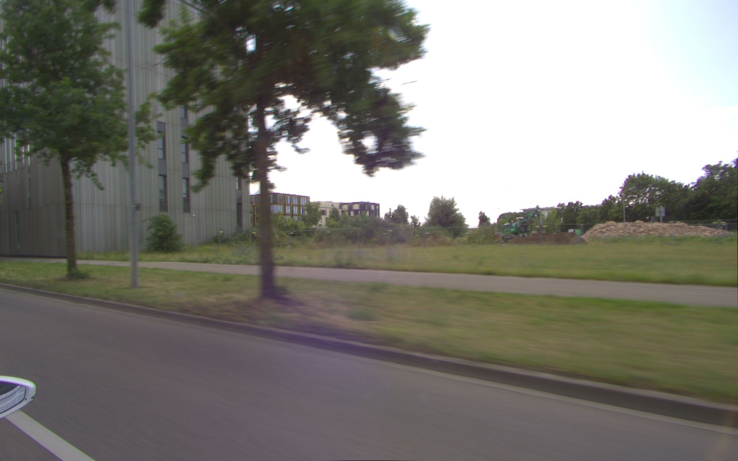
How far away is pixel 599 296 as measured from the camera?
8339 millimetres

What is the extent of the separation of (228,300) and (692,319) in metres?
8.73

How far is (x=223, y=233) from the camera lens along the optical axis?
41.0 metres

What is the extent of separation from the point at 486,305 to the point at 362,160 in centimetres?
377

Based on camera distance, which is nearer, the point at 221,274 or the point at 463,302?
the point at 463,302

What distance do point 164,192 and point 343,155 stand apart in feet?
121

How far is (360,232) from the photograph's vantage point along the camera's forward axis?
133 ft

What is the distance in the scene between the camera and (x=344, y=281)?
11.0 metres

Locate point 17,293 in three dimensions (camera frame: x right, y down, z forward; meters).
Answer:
(-9.97, 1.52, 10.70)

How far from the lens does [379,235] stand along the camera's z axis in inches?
1583

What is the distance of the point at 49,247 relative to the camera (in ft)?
102

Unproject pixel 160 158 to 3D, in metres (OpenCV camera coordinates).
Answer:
(-19.61, -7.11, 35.51)

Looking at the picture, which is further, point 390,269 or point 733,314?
point 390,269

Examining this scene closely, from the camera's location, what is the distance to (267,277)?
311 inches

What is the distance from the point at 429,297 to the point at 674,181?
8978 centimetres

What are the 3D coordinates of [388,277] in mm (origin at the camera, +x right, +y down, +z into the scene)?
(603, 1222, 12078)

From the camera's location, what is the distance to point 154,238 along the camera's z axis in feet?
100.0

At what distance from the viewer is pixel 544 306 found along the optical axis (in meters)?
7.45

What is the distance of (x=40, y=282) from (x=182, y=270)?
175 inches

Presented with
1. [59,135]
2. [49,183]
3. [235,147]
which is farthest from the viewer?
[49,183]

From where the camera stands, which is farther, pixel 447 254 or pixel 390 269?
pixel 447 254

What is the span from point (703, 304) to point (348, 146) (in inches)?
296

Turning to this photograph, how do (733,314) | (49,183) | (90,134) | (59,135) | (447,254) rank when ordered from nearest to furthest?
(733,314), (90,134), (59,135), (447,254), (49,183)
